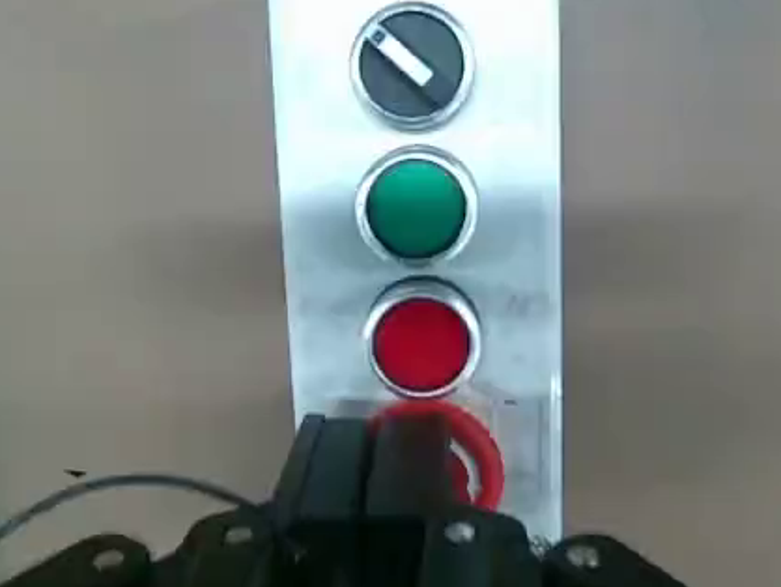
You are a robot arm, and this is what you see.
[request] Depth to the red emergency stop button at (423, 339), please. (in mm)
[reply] Approximately 175 mm.
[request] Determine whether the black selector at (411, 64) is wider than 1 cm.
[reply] Yes.
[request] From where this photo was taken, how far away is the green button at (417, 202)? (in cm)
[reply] Estimated at 17 cm.
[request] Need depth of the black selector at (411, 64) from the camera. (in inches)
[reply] It's 6 in away.
